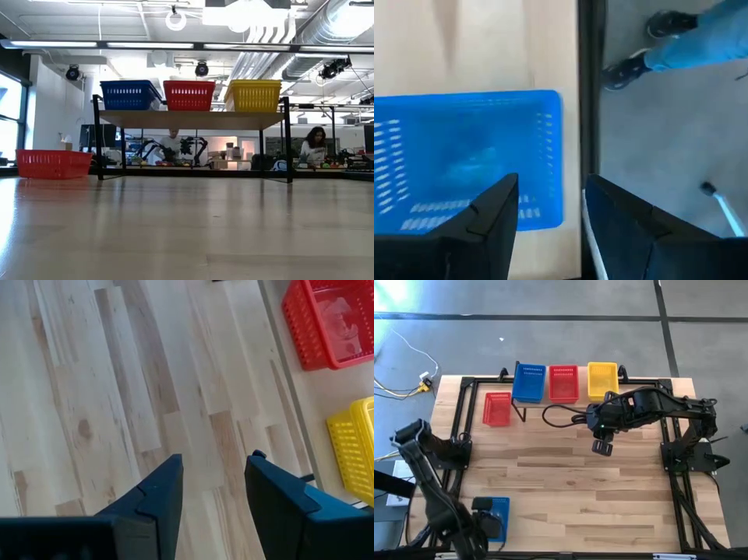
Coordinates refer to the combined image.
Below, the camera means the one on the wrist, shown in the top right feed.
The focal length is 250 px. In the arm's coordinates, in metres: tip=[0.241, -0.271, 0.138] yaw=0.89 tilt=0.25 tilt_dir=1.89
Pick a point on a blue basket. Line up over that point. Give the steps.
Blue basket: pixel (458, 159)
Spot straight below the gripper: (524, 141)
Gap right in the picture ≈ -0.066 m
Gap up in the picture ≈ -0.016 m
Picture right, in the arm's axes = (cos(yaw), sin(yaw)) = (cos(0.89), sin(0.89)) = (0.629, 0.777)
Picture up, in the arm's axes = (-sin(yaw), cos(yaw)) = (-0.777, 0.629)
Move = gap right · picture right + gap up · picture up = -0.066 · (0.629, 0.777) + (-0.016) · (-0.777, 0.629) = (-0.029, -0.061) m
Target = tip + move = (0.241, -0.271) + (-0.029, -0.061) = (0.212, -0.332) m
Distance to move = √((-0.029)² + (-0.061)²) = 0.068 m
Lined up to begin with (within 0.02 m)? 0.068 ≥ 0.02, so no
